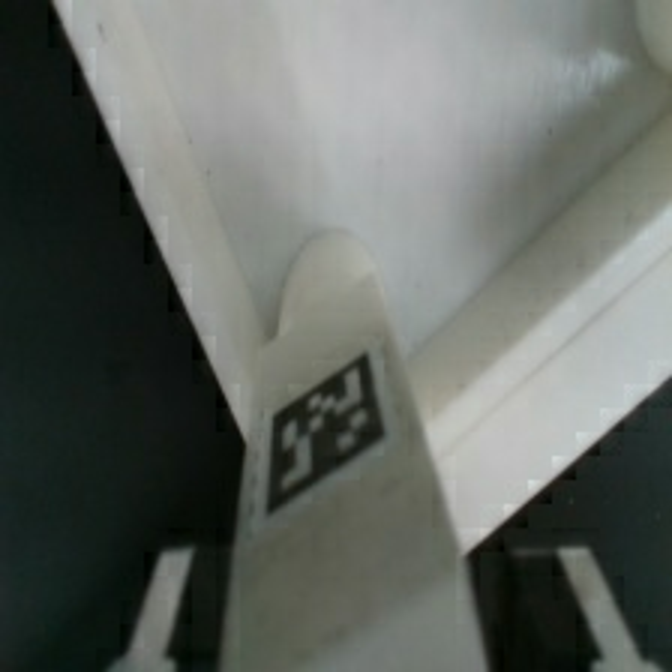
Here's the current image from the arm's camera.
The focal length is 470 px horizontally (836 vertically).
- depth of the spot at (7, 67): 13 centimeters.
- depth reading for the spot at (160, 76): 13 centimeters.
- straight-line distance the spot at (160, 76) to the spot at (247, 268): 4 centimeters.
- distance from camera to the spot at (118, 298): 14 centimeters.
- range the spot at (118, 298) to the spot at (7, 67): 4 centimeters.
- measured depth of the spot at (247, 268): 14 centimeters.
